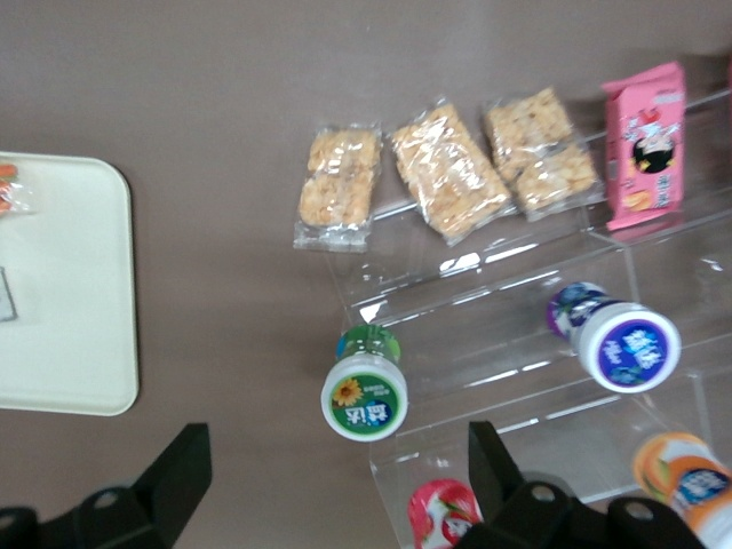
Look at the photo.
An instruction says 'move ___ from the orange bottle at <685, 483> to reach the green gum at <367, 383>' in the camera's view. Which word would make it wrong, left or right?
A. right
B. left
A.
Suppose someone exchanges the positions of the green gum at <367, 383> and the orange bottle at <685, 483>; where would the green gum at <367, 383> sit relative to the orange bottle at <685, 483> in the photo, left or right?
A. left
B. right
B.
